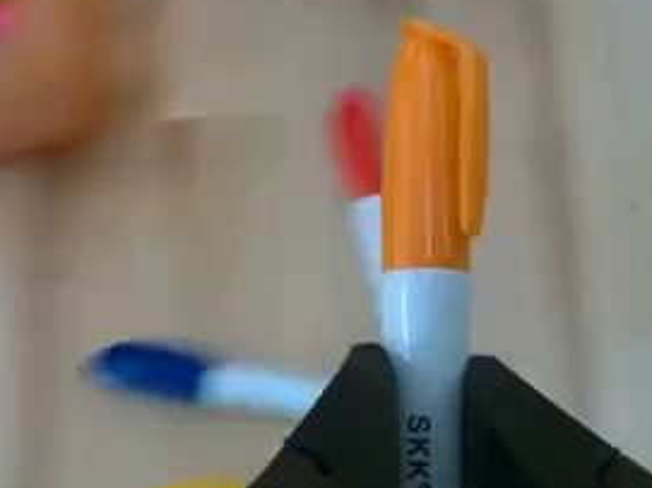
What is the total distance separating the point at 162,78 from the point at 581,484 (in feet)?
0.748

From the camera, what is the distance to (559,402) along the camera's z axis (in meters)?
0.213

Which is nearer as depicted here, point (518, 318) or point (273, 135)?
point (518, 318)

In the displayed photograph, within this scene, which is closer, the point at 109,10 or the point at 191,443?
the point at 191,443

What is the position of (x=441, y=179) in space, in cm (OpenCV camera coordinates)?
(1.5, -0.8, 9.8)

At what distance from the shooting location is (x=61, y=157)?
0.266 m

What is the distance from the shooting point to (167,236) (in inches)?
9.84

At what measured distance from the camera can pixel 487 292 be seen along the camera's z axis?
0.739 ft

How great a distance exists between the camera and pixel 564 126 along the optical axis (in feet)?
0.774

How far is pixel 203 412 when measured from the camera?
231mm

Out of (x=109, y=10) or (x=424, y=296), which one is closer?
(x=424, y=296)

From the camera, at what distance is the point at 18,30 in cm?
22.0

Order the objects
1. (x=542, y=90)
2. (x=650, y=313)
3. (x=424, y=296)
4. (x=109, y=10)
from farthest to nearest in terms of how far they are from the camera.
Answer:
1. (x=109, y=10)
2. (x=542, y=90)
3. (x=650, y=313)
4. (x=424, y=296)

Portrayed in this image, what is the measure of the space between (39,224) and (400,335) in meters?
0.195

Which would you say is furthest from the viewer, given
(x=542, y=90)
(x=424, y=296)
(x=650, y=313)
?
(x=542, y=90)

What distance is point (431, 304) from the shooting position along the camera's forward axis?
0.309 ft

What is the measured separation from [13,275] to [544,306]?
167 millimetres

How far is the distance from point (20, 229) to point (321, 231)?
0.330 feet

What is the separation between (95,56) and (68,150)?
33mm

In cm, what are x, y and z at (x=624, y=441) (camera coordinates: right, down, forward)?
(8.1, 5.3, 20.6)

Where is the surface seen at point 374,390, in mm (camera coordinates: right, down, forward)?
(6, 17, 91)

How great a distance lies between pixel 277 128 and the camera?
0.254 m

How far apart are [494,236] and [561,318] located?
3.1 cm
